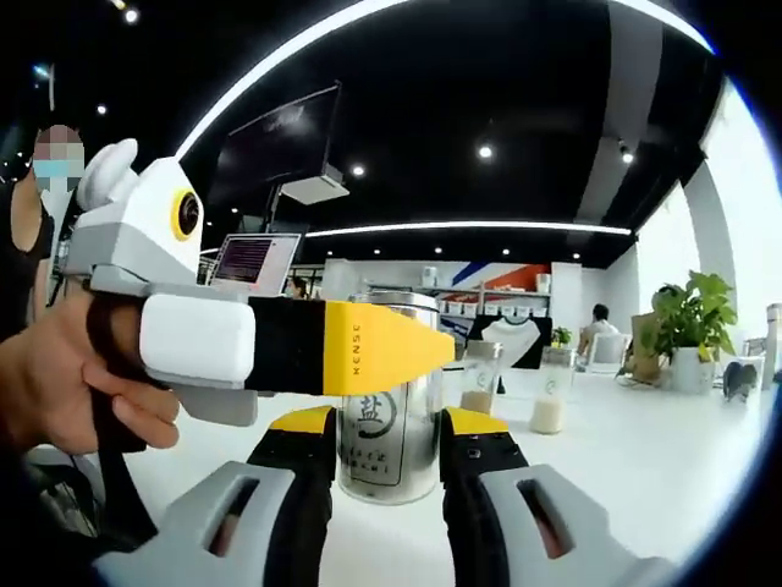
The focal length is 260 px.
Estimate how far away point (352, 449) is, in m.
0.091
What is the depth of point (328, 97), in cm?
61.6
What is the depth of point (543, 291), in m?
4.320
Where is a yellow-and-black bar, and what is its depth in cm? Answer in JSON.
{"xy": [319, 347], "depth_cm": 6.5}
